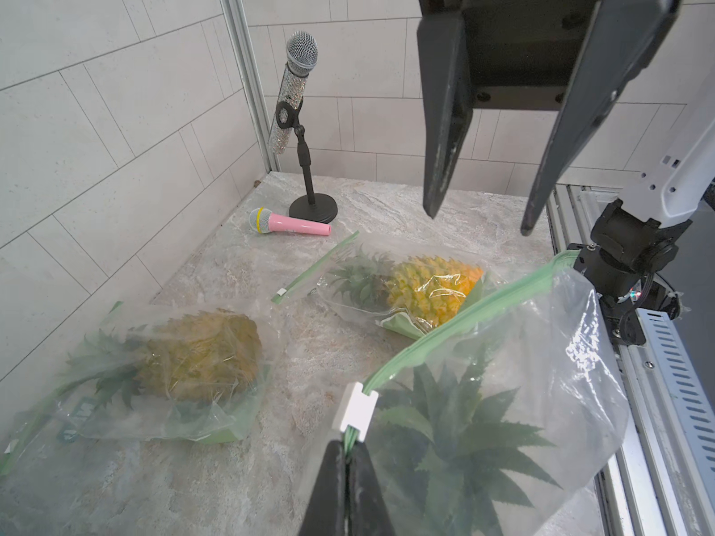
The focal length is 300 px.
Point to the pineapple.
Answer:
(458, 431)

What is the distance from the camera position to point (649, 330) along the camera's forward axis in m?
0.440

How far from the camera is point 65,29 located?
1.298 ft

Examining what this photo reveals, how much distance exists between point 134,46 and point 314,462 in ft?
2.096

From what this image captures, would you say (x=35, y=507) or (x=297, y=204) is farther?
(x=297, y=204)

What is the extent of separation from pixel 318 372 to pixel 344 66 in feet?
2.020

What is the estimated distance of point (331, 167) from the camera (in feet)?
2.789

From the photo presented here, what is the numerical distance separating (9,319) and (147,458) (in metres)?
0.248

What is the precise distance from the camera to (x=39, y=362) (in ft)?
1.335

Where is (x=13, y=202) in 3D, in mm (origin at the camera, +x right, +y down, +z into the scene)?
(-430, -77, 366)

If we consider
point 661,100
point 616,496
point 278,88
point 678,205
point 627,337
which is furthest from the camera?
point 278,88

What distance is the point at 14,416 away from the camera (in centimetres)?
38.6

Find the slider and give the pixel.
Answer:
(356, 409)

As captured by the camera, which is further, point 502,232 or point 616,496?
point 502,232

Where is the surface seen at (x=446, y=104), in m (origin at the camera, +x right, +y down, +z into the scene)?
(0.044, -0.075, 0.152)

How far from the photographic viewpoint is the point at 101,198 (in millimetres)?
462

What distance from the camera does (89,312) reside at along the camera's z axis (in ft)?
1.515

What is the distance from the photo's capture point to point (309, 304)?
0.511 meters

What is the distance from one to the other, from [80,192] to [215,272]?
225 millimetres
